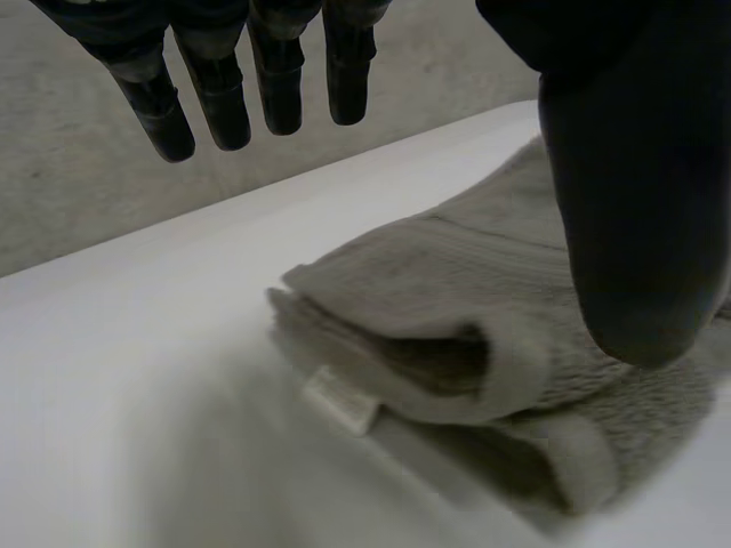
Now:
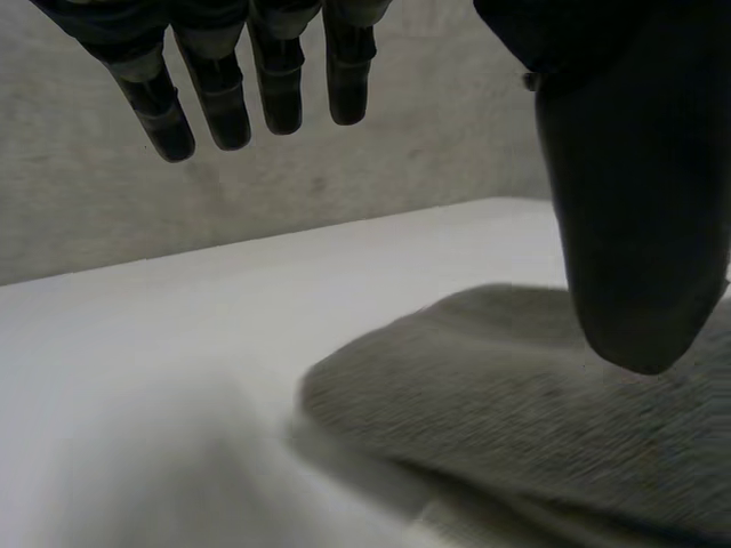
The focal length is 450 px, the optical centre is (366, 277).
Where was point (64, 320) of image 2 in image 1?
[134, 274]
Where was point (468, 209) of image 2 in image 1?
[492, 118]
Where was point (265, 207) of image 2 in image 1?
[291, 145]
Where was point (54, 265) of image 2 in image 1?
[104, 231]
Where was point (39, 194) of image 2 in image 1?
[77, 163]
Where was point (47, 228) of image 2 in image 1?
[91, 196]
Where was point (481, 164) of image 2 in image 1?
[498, 70]
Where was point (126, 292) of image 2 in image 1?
[181, 243]
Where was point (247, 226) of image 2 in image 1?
[276, 167]
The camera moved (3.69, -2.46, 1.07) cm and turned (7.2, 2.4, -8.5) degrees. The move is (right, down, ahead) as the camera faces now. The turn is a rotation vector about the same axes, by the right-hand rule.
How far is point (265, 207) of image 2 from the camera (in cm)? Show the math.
Match in image 1: (291, 145)
Lens distortion: small
With the camera's turn undone = (291, 145) rotated by (-7.2, -2.4, 8.5) degrees = (290, 193)
Shift in x = 290 - 265 = 25 px
Pixels from centre = 290 - 366 = -76 px
Depth = (focal length * move right - pixels from centre * move ahead) / shift = (450 * 3.69 - (-76) * 1.07) / 25 = (1660.5 - (-81.32)) / 25 = 1741.82 / 25 = 69.7 cm
